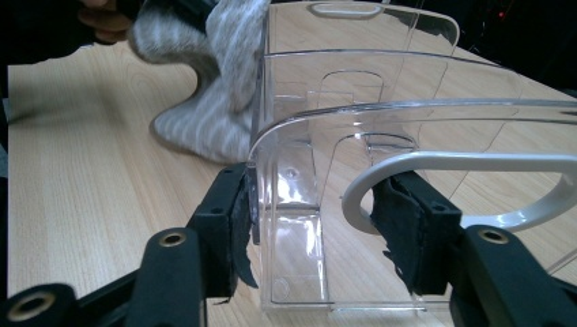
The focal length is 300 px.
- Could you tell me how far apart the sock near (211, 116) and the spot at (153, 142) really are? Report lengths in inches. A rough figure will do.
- 3 inches
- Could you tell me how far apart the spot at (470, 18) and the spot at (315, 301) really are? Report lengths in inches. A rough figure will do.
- 71 inches
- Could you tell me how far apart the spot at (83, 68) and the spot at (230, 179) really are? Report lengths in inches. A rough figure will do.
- 15 inches
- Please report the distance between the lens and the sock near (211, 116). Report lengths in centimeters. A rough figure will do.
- Its depth is about 25 centimeters.
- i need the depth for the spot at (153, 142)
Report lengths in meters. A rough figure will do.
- It's 0.28 meters away.
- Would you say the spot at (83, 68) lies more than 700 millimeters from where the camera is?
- No
